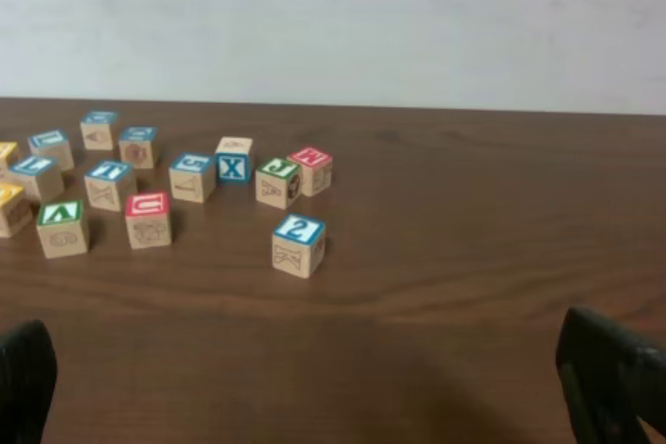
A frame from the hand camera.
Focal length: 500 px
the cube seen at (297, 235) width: 3.7 cm
